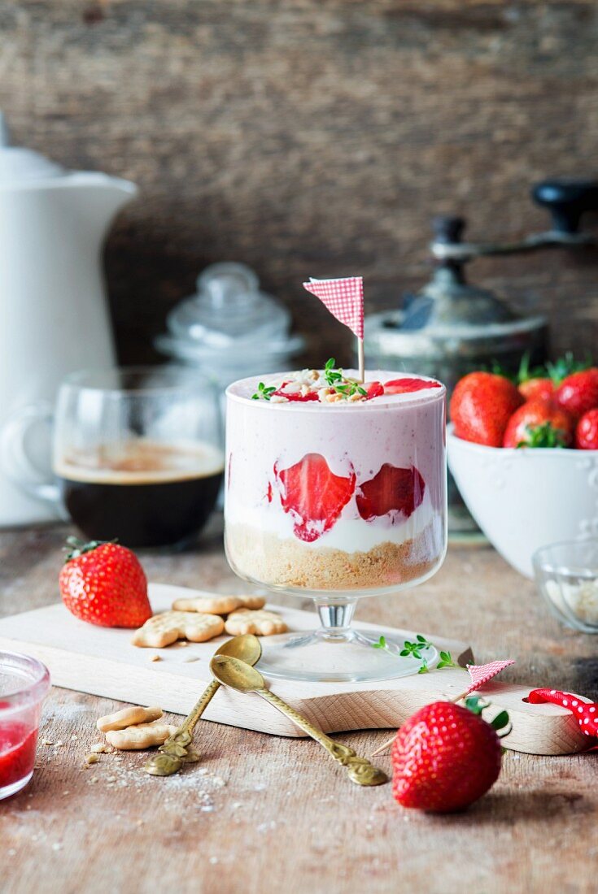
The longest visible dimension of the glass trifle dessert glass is 4.9 inches.
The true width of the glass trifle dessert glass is 3.4 inches.
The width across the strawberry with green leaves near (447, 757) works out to 1.4 inches.
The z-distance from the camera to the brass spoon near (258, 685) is 25.8 inches.
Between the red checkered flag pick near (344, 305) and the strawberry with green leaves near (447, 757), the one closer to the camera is the strawberry with green leaves.
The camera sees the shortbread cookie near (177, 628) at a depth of 28.1 inches.
